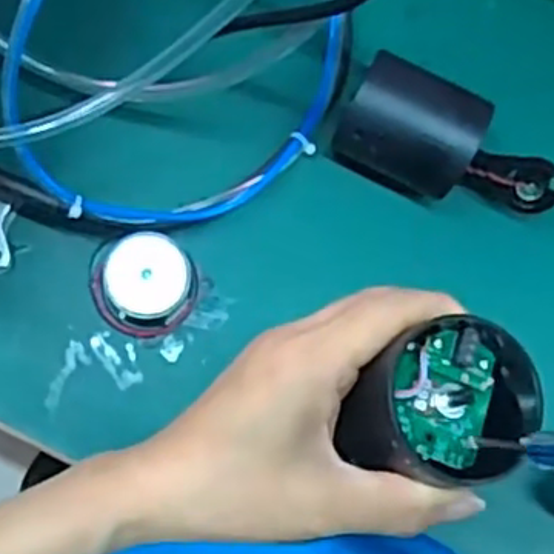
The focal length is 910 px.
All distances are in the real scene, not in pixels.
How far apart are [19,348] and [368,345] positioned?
242mm

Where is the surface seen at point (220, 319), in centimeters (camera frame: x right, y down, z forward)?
(-3.1, 2.3, 48.5)

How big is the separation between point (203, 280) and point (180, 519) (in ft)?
0.698

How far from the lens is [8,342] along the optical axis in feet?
1.544

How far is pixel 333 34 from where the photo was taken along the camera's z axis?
0.506 meters

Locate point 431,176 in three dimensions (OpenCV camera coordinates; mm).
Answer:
(77, -50, 479)

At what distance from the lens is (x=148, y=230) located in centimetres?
46.2

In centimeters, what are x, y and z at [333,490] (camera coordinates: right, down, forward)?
(1.8, 6.9, 29.3)

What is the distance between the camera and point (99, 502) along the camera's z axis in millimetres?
286

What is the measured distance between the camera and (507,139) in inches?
20.78

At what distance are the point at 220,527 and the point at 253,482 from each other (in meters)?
0.018

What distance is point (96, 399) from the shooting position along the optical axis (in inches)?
18.57

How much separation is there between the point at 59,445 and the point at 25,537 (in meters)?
0.193

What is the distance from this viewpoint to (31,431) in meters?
0.469

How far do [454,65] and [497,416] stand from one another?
0.267m

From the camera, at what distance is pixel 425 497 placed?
11.74 inches

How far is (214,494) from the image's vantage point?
28.8 cm
